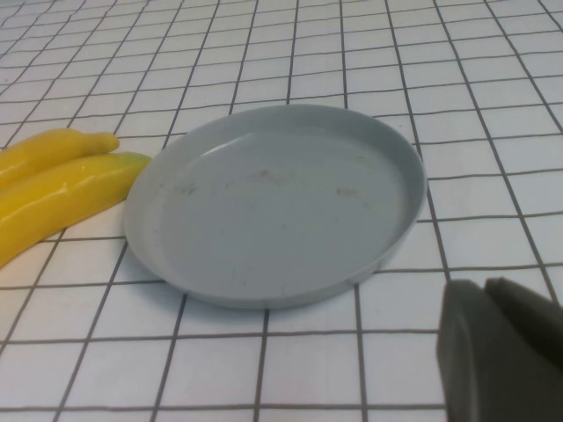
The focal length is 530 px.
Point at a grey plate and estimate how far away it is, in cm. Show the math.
Pixel: (274, 207)
Edge pixels: (126, 207), (420, 207)
Size in the image = 420 - 126 = 294 px
Real size ~ 18.1 cm
Depth = focal length * real size / size in the image = 530 * 18.1 / 294 = 32.6 cm
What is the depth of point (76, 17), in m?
0.625
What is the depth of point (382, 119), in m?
0.400
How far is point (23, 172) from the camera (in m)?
0.363
